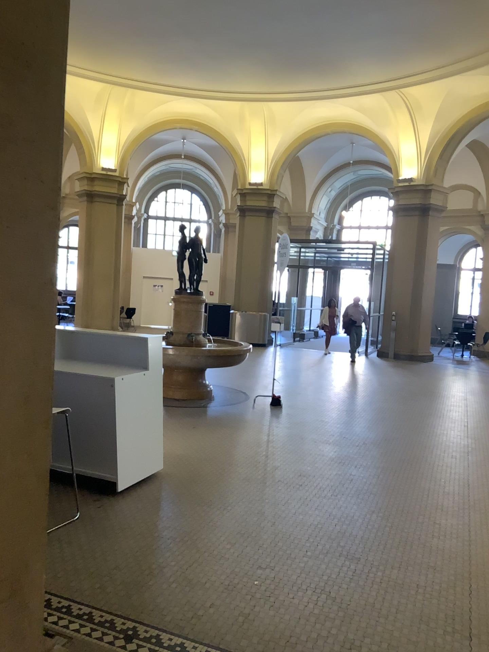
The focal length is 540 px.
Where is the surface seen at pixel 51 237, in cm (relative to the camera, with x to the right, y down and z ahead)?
(-57, -24, 161)

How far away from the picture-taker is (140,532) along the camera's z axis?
3465mm

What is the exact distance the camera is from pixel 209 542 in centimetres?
337

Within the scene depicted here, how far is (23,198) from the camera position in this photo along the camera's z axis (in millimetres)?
1511

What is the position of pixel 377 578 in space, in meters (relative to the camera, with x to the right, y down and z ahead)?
(0.76, 1.47, 3.09)

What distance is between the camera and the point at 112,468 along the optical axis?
412 cm

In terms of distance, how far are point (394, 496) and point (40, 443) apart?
11.3ft

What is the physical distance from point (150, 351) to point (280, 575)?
2312 mm

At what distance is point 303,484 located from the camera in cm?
448

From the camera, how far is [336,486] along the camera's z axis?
14.7 feet

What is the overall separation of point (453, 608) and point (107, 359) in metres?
3.20

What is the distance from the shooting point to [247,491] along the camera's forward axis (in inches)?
167

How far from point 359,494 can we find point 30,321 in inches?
136

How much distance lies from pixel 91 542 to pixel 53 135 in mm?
2573

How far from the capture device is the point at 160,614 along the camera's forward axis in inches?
104

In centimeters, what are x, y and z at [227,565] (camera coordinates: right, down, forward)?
(-10, 141, 311)

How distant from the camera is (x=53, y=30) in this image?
5.24ft

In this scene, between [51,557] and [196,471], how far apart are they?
67.1 inches
